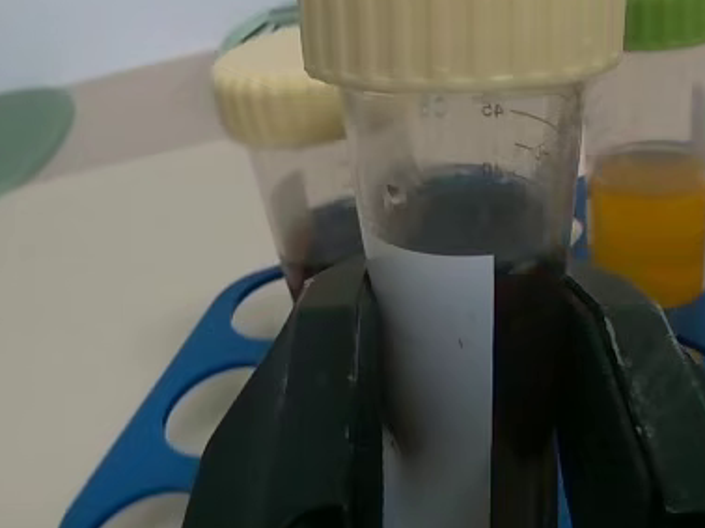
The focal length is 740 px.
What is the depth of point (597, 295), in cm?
8.1
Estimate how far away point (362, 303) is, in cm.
8.1
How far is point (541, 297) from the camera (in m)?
0.08
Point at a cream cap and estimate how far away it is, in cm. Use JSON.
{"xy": [465, 10], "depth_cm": 6.3}
